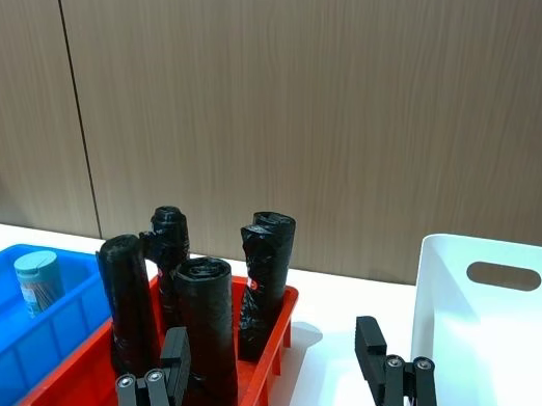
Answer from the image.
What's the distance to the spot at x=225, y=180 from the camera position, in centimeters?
about 64.1 centimeters

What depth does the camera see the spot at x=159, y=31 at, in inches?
about 23.3 inches

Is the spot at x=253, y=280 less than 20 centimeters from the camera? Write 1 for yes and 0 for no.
0

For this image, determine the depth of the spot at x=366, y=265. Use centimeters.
about 62.3 centimeters

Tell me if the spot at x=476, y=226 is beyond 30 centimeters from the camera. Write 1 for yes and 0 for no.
1

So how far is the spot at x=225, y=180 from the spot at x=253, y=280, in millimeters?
about 241 millimeters

